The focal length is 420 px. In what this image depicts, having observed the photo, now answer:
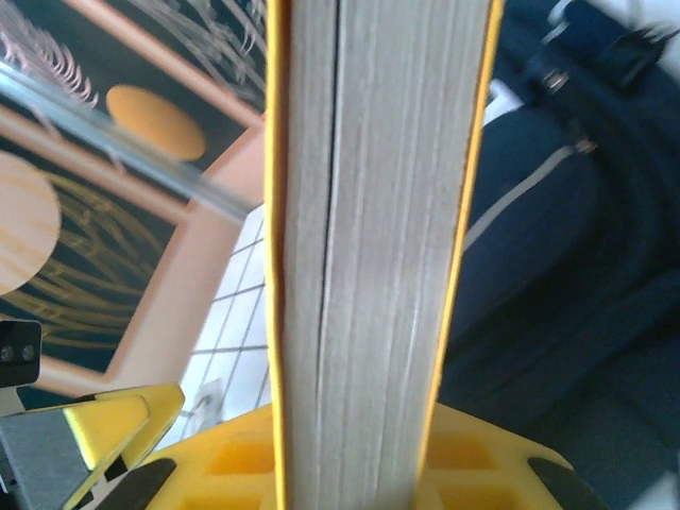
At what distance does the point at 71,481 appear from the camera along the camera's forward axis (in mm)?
206

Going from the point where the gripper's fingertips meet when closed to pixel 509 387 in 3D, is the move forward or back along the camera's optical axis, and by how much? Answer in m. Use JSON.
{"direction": "forward", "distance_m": 0.104}

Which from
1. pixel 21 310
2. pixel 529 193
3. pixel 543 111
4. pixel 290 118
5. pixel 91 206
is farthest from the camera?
pixel 91 206

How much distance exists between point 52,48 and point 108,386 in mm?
542

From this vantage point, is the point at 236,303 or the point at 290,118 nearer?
the point at 290,118

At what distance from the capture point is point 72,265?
71.3 cm

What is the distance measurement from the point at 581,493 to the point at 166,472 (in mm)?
57

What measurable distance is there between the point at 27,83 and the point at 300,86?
885 millimetres

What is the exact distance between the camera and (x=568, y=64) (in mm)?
282

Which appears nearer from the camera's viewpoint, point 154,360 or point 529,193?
point 529,193

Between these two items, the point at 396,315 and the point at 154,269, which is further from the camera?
the point at 154,269

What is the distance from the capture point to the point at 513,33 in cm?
33.1

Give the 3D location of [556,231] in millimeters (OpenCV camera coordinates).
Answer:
(108, -14, 208)

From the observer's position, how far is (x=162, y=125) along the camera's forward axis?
0.740 meters

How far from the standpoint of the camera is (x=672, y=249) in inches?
7.21

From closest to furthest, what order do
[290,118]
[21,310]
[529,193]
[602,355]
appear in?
[290,118], [602,355], [529,193], [21,310]

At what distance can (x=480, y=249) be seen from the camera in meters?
0.244

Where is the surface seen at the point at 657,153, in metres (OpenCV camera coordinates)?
(0.167, -0.056, 0.219)

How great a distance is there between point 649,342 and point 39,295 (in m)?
0.795

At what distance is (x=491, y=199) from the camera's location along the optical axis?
260 millimetres

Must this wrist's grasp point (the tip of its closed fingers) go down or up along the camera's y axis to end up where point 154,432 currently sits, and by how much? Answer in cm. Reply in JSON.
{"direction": "down", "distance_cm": 8.4}

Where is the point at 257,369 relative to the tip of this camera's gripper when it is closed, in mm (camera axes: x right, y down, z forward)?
(-105, 103, 431)

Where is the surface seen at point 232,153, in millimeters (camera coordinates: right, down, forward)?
(-195, -192, 760)

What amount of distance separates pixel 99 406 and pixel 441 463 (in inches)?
8.47

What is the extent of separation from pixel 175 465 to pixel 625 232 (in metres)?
0.208

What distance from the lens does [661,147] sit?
22.0 cm

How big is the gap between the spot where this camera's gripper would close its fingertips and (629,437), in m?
0.147
